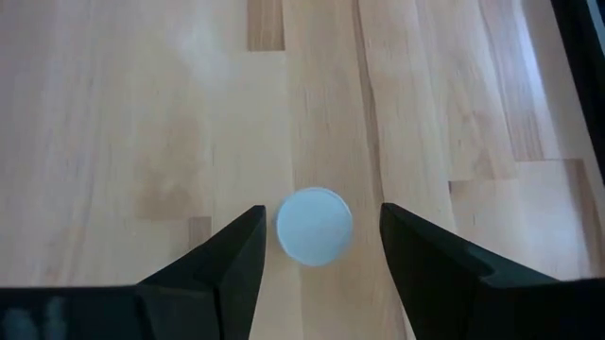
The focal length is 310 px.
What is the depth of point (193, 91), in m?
0.176
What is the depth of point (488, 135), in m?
0.183
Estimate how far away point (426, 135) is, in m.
0.180
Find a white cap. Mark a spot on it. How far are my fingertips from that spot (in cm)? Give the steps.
Where the fingertips would meet: at (331, 220), depth ≈ 10.9 cm
White cap: at (314, 227), depth ≈ 10.2 cm
Forward = object depth - fingertip depth = 10.2 - 10.9 = -0.7 cm
Right of the fingertips ≈ -0.6 cm
Down from the fingertips ≈ 0.1 cm
Straight-line distance = sqrt(forward^2 + right^2 + down^2) = sqrt((-0.7)^2 + (-0.6)^2 + 0.1^2) = 0.9 cm
